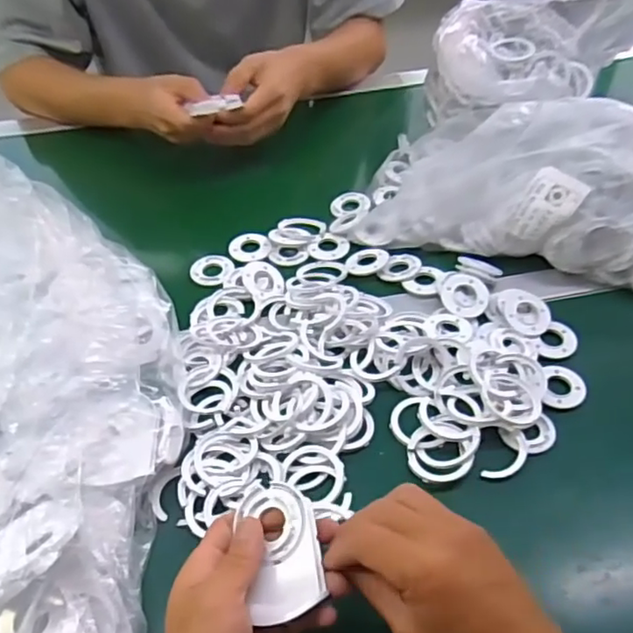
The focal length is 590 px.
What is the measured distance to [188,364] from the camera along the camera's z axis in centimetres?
52.6

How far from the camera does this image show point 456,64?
0.647 m

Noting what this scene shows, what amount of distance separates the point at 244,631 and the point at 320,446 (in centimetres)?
17.3

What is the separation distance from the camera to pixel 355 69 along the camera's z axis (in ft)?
2.874

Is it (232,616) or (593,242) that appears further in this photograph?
(593,242)

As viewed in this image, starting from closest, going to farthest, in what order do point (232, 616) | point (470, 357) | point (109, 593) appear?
point (232, 616), point (109, 593), point (470, 357)

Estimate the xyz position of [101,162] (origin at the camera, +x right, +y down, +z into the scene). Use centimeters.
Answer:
(-31.8, -21.9, 94.0)

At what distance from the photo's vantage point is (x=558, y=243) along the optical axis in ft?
1.923

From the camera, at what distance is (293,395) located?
1.583ft

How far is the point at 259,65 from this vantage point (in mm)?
713

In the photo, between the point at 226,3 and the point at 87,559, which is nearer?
the point at 87,559

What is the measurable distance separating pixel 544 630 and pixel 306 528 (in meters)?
0.141

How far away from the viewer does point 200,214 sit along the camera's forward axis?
97.9 centimetres

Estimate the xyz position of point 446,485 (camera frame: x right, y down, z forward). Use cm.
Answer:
(10.1, 13.3, 44.2)

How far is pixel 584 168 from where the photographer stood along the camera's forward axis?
0.572 meters

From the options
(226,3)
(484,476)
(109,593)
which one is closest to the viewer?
(109,593)

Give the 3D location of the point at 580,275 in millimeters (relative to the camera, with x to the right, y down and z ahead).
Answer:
(263, -36, 601)

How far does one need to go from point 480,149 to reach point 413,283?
154mm

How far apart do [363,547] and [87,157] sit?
81.0cm

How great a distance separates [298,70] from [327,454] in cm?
48.7

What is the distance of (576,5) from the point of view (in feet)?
2.473

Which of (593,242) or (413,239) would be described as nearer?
(593,242)

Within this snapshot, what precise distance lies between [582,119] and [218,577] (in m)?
0.539
